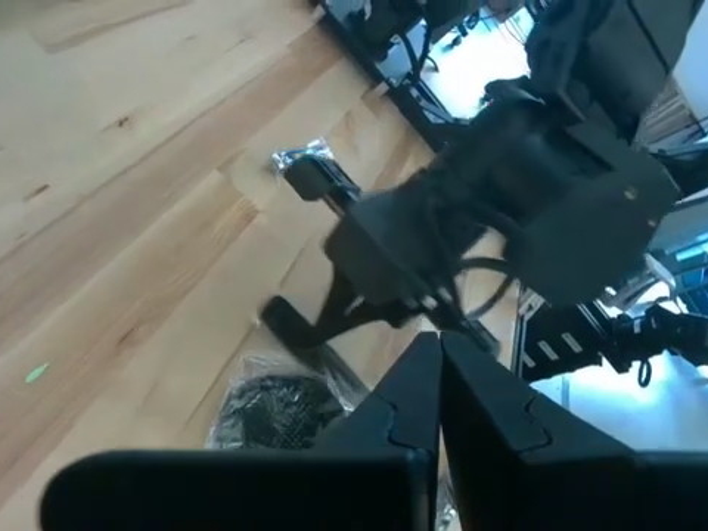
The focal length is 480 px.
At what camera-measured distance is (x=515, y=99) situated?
0.243 meters

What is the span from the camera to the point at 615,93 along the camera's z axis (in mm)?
245

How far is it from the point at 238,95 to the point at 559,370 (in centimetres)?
62.9

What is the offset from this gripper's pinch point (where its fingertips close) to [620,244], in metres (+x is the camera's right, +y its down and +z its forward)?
(0.106, -0.030, 0.109)

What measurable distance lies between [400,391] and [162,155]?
1.012ft

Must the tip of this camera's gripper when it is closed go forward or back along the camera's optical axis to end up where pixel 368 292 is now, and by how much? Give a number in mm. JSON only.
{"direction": "forward", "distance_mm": 149}

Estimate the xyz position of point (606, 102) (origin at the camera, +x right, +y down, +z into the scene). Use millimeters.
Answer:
(137, -89, 246)

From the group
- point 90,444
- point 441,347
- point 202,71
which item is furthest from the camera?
point 202,71

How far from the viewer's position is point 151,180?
32.1 cm

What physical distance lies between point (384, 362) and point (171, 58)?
0.287 meters

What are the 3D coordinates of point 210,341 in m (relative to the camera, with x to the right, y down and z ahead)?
(-0.087, 0.046, 0.301)

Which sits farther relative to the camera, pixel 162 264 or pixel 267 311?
pixel 267 311

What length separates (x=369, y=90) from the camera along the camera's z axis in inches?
22.07

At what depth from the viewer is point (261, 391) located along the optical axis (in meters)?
0.309

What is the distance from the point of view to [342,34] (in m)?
0.551

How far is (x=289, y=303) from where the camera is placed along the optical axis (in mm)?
352

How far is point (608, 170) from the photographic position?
0.215m

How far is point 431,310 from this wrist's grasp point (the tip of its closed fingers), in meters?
0.195

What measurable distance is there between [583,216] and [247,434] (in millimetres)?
223

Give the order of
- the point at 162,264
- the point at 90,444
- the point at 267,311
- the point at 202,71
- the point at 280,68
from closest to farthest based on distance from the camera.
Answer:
the point at 90,444 → the point at 162,264 → the point at 267,311 → the point at 202,71 → the point at 280,68

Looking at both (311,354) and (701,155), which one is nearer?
(311,354)

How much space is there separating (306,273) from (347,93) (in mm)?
246

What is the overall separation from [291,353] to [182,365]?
0.250 ft

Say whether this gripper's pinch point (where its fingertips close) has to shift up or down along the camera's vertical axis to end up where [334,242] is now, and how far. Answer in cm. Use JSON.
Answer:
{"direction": "up", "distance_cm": 3.2}

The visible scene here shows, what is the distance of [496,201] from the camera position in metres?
0.235

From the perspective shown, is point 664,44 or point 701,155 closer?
point 664,44

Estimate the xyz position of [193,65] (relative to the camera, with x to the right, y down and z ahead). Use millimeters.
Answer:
(-125, -157, 389)
